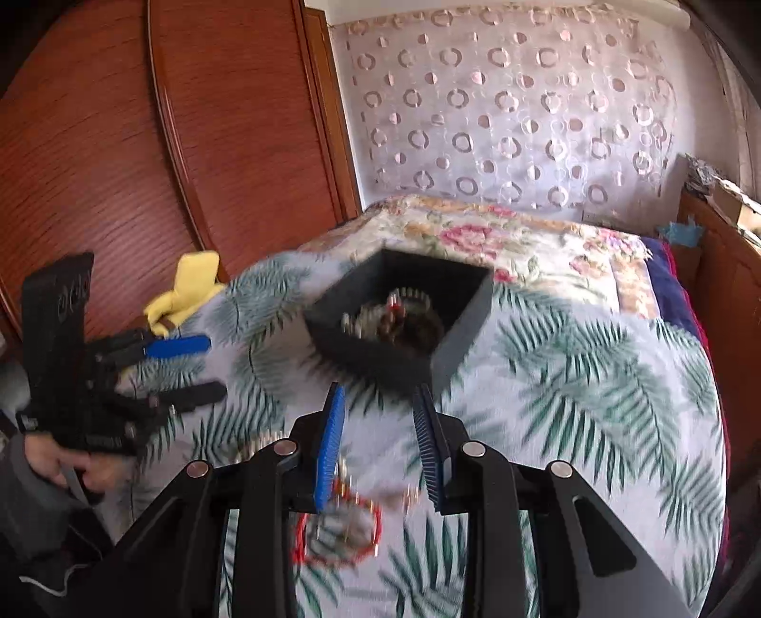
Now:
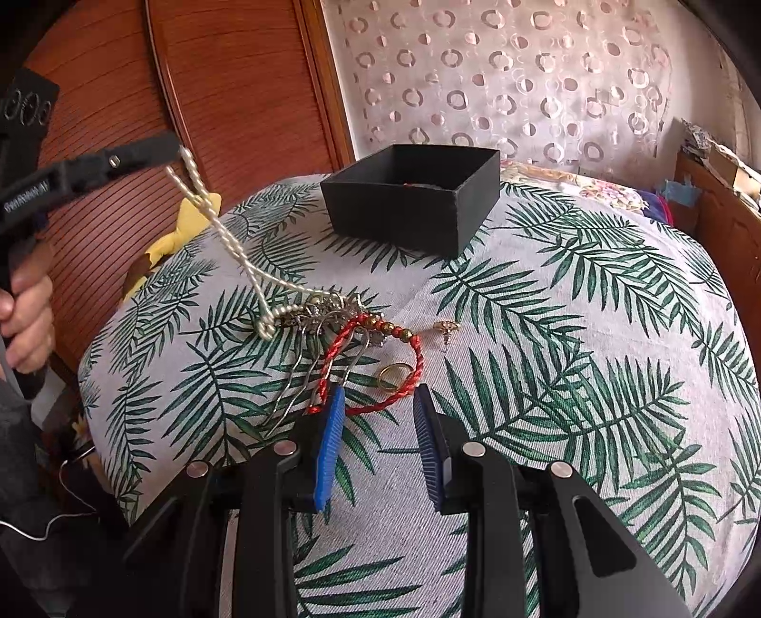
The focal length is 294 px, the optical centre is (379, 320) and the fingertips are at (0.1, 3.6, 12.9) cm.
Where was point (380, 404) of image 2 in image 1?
[344, 559]
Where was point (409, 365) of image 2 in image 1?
[370, 531]
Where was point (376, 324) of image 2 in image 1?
[344, 495]
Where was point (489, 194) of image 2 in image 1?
[477, 322]
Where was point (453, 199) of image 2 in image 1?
[429, 363]
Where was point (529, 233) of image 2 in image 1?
[513, 369]
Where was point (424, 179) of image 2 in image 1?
[416, 284]
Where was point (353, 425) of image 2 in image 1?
[323, 570]
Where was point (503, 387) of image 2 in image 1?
[450, 552]
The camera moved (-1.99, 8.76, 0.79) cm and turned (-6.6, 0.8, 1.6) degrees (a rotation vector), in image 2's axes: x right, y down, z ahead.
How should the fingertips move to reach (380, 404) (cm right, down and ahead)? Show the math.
Match in image 1: (344, 559)
Lens distortion: too large to triangulate
Depth ≈ 13.7 cm
Right of the camera = (x - centre x) * depth / focal length = (380 - 379) * 13.7 / 294 = 0.0 cm
Down from the camera = (y - centre y) * depth / focal length = (404 - 320) * 13.7 / 294 = 3.9 cm
Offset = (right, down, depth) - fingertips = (0.0, 3.9, 13.7) - (0.1, 3.6, 12.9) = (-0.1, 0.3, 0.8) cm
Between the fingers? maybe
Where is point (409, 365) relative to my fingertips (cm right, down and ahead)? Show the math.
Match in image 1: (370, 531)
Lens distortion: too large to triangulate
Depth ≈ 15.9 cm
Right of the camera = (x - centre x) * depth / focal length = (409 - 379) * 15.9 / 294 = 1.6 cm
Down from the camera = (y - centre y) * depth / focal length = (365 - 320) * 15.9 / 294 = 2.4 cm
Offset = (right, down, depth) - fingertips = (1.6, 2.4, 15.9) - (0.1, 3.6, 12.9) = (1.5, -1.2, 3.0) cm
Between the fingers? no
